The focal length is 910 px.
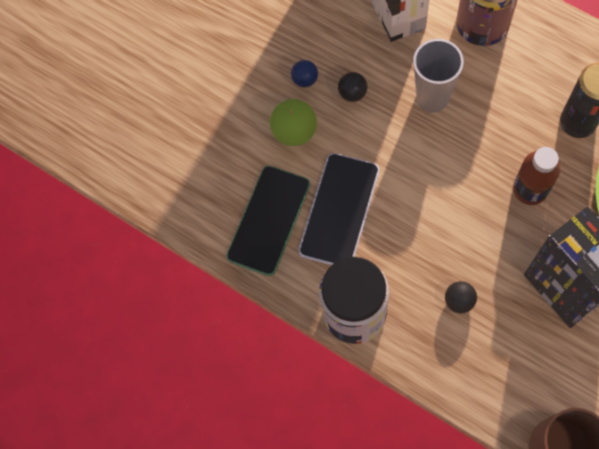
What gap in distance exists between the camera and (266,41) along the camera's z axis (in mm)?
1354

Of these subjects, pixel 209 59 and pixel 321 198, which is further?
pixel 209 59

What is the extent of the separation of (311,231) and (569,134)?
1.272 ft

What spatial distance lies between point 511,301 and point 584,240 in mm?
194

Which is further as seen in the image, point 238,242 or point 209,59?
point 209,59

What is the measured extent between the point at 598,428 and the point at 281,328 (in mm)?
1111

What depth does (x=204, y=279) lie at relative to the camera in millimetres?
2161

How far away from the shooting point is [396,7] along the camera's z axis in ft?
4.101

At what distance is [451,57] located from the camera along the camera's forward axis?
1229 mm

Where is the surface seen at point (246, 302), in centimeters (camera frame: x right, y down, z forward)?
(-12.4, 18.2, 213.7)

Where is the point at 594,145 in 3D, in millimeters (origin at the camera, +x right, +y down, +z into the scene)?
(414, -111, 1269)

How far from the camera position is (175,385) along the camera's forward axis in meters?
2.090

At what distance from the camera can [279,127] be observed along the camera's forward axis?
1.253 m

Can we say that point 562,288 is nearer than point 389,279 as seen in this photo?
Yes

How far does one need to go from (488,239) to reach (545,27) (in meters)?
0.340

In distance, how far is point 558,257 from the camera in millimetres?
1064

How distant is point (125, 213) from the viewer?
1287mm
